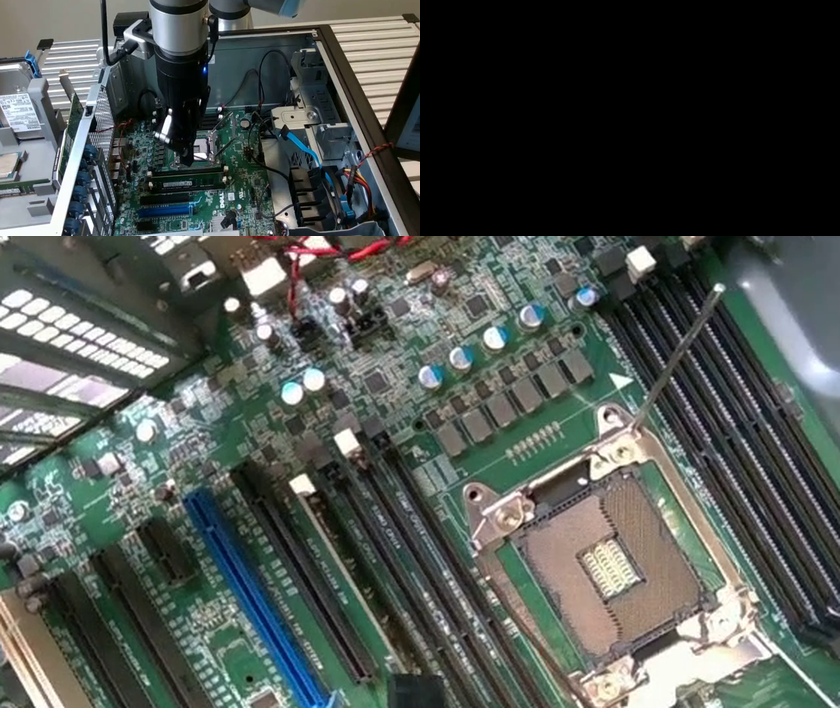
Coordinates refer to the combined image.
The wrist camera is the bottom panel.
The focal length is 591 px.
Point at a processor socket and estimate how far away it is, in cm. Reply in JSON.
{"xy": [608, 575], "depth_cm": 21.2}
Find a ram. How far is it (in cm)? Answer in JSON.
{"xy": [356, 573], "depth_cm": 21.5}
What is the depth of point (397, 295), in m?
0.217
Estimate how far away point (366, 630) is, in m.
0.217
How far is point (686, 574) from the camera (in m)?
0.209
